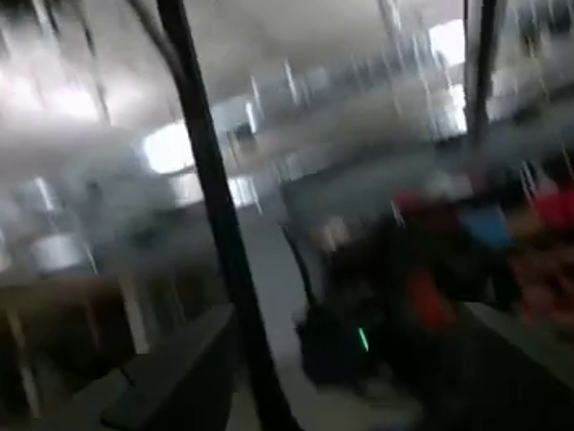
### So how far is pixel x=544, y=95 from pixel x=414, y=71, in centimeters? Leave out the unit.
124.5

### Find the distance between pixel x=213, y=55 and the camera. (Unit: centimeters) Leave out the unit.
372.7

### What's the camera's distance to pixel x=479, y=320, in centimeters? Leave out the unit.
9.4

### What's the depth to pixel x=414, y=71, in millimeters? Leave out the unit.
4182

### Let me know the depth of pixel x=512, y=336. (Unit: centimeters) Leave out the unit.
8.4

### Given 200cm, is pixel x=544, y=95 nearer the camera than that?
Nope.

